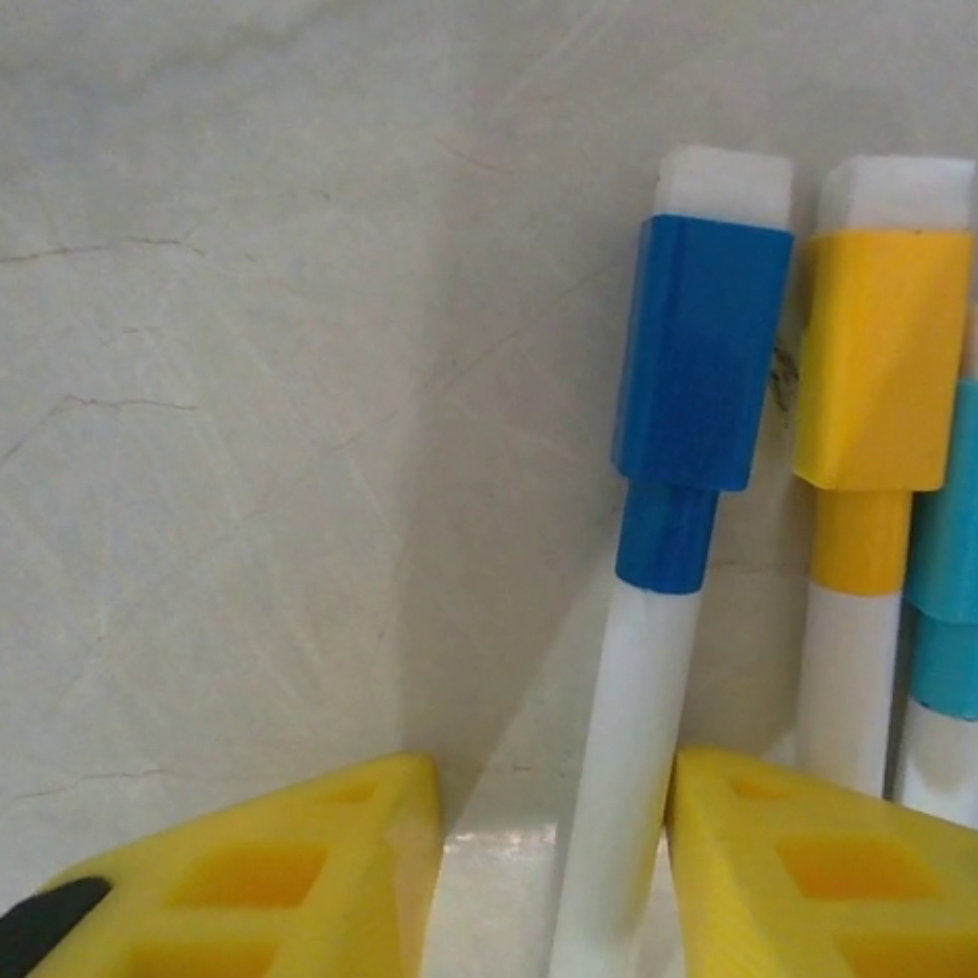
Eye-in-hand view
Query: If the image were rotated a full 360 degrees, which side would the dark blue cap at [702, 354] be on, left or right?
Result: right
Query: To hide the yellow cap at [883, 354], which half of the photo should you cover, the left or right?
Result: right
Query: Assuming the lens faces south, is the dark blue cap at [702, 354] east or west of the yellow cap at [883, 354]?
Result: east
